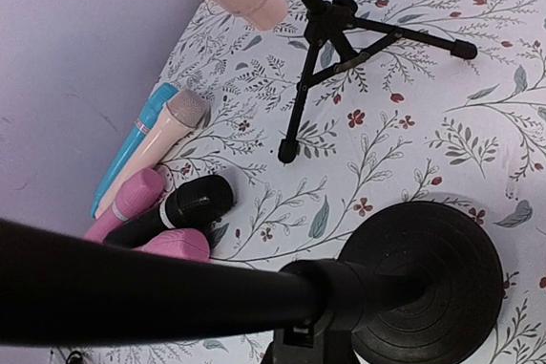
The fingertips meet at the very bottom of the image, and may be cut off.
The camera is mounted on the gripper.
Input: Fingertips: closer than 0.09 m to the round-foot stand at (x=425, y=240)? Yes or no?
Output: No
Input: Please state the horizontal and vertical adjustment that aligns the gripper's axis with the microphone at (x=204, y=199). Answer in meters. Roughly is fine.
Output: It's 0.09 m to the left and 0.04 m down.
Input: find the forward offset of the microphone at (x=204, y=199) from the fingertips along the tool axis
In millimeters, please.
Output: It's 180 mm.
